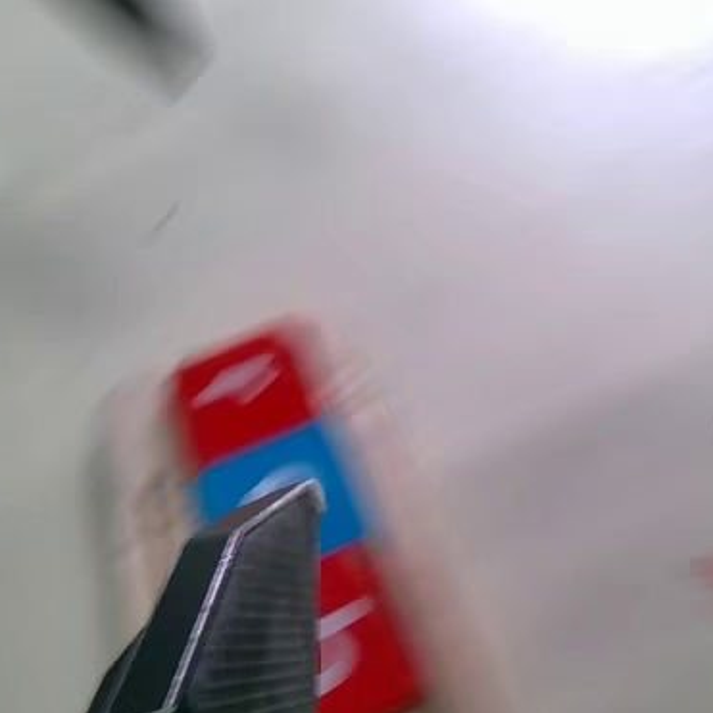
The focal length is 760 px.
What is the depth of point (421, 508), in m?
0.148
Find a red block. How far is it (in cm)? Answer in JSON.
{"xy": [245, 393], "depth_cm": 15.4}
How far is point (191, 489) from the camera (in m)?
0.146
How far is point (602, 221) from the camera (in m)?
0.185
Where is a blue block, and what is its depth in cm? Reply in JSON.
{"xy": [296, 456], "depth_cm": 14.6}
